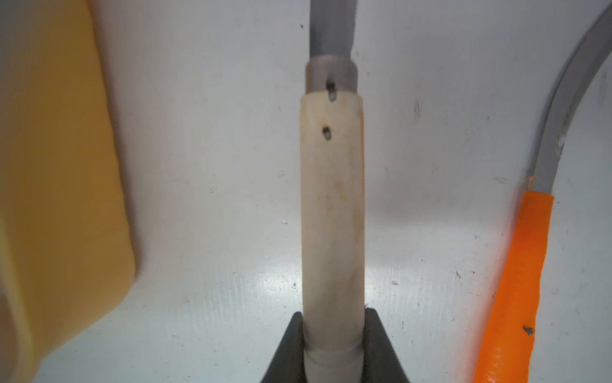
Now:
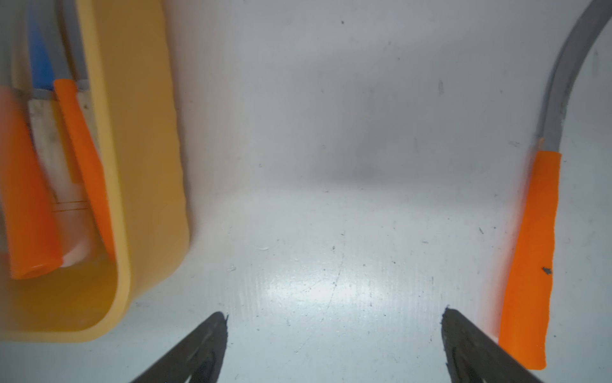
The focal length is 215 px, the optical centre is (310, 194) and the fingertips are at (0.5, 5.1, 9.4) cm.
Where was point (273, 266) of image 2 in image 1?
[229, 301]
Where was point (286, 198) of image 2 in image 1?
[241, 228]
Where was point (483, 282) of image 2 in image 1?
[458, 330]
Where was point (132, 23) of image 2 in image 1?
out of view
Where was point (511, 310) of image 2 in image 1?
[486, 368]
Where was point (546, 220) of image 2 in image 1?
[531, 271]
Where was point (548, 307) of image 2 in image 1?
[527, 368]
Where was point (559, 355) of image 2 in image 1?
out of view
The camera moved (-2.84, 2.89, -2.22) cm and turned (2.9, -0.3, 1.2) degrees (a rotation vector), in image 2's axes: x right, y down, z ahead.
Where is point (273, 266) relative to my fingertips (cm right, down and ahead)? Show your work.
Same point in image 1: (229, 301)
Lens distortion: small
With the camera's turn undone = (229, 301) rotated by (-2.9, 0.3, -1.2) degrees = (231, 316)
Shift in y = 316 - 266 = 50 px
Pixels from centre = 316 - 194 = 122 px
Depth = (focal length × move down - pixels from centre × move ahead) / shift = (215 × 2.89 - 122 × (-2.22)) / 50 = (621.35 - (-270.84)) / 50 = 892.19 / 50 = 17.8 cm
Right of the camera ≈ -3.1 cm
Down from the camera ≈ 5.6 cm
From the fingertips = (right, down, depth) - fingertips = (-3.1, 5.6, 17.8) - (0.5, 5.1, 9.4) = (-3.6, 0.5, 8.4) cm
Between the fingers? no
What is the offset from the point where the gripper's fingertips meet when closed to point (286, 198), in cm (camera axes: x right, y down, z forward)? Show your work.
Same point in image 1: (241, 228)
Lens distortion: small
With the camera's turn undone = (241, 228) rotated by (-2.9, 0.3, -1.2) degrees = (242, 241)
Shift in x = 242 - 286 = -44 px
Pixels from centre = 242 - 310 = -68 px
Depth = (focal length × move right - pixels from centre × move ahead) / shift = (215 × (-2.84) - (-68) × (-2.22)) / (-44) = (-610.6 - 150.96) / (-44) = -761.56 / (-44) = 17.3 cm
Right of the camera = (x - centre x) × depth / focal length = (286 - 310) × 17.3 / 215 = -1.9 cm
Down from the camera = (y - centre y) × depth / focal length = (198 - 194) × 17.3 / 215 = 0.3 cm
From the fingertips = (right, down, depth) - fingertips = (-1.9, 0.3, 17.3) - (0.5, 5.1, 9.4) = (-2.4, -4.8, 7.9) cm
Between the fingers? no
